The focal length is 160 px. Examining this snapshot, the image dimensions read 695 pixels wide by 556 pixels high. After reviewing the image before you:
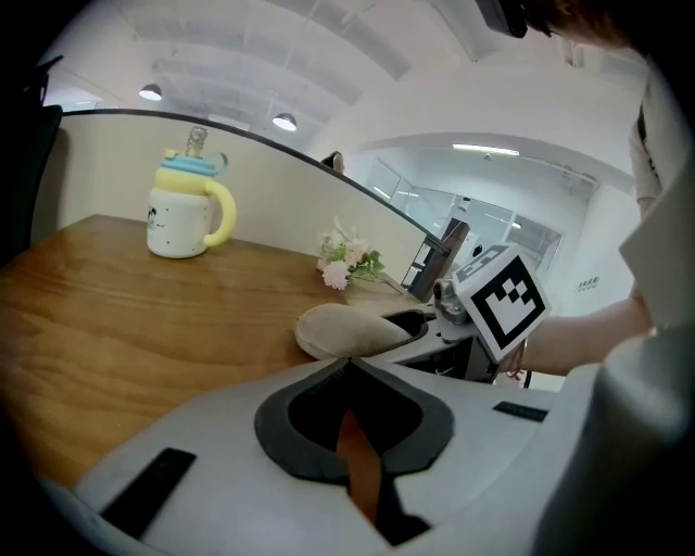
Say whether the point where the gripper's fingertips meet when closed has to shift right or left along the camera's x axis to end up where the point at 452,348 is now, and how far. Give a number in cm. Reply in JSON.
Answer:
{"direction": "right", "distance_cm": 7.3}

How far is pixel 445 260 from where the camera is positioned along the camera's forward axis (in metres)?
1.254

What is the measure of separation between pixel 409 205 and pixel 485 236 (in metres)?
1.909

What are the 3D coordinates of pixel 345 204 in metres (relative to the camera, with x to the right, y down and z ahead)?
(-0.009, -0.239, 0.510)

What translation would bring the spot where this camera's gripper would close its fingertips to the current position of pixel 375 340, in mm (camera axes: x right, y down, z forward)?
(17, 6, 38)

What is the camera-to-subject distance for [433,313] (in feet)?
0.567

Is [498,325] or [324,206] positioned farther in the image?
[324,206]

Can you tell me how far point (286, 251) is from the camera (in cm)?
44.8

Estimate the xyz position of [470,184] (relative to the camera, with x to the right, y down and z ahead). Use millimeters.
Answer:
(2417, -1855, 2547)

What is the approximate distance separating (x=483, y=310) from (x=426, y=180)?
14.164ft

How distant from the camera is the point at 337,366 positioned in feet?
0.306

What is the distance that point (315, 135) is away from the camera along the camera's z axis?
4.083 meters

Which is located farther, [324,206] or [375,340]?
[324,206]

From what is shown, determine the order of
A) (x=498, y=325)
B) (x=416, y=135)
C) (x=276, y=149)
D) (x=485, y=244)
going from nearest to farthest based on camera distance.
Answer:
(x=498, y=325), (x=276, y=149), (x=416, y=135), (x=485, y=244)

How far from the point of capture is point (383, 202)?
592 mm

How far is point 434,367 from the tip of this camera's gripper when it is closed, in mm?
68

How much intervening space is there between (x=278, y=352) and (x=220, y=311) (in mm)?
90

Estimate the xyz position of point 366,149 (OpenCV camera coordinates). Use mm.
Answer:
(318, -2287, 2477)

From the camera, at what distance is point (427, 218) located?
11.074 feet

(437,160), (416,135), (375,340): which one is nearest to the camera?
(375,340)

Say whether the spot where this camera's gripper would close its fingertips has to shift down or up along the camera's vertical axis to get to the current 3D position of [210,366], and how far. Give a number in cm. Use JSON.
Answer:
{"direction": "down", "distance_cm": 2.6}

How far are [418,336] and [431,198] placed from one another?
13.460 ft

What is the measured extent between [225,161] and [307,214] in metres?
0.262

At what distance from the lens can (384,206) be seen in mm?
602

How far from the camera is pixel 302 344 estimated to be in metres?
0.157

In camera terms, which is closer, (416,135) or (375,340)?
(375,340)

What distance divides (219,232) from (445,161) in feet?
14.339
